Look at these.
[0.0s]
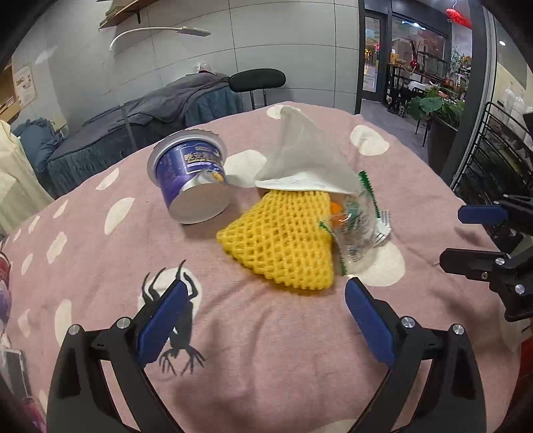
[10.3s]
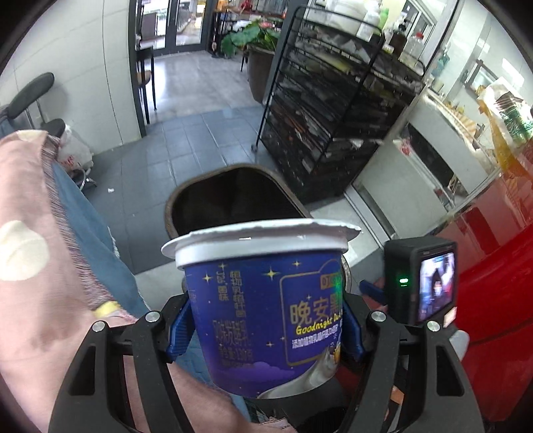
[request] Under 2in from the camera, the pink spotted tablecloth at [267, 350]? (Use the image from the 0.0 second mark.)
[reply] No.
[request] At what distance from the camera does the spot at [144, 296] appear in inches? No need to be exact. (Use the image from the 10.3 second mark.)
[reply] Its depth is about 26in.
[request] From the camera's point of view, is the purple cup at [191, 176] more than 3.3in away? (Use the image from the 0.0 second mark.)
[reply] Yes.
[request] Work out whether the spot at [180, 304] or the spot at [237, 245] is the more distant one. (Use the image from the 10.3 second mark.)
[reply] The spot at [180, 304] is more distant.
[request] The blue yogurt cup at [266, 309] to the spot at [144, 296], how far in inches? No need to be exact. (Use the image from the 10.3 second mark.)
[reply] My estimate is 31in.
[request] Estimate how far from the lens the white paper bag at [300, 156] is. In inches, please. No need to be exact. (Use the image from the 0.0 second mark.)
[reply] About 8in from the camera.
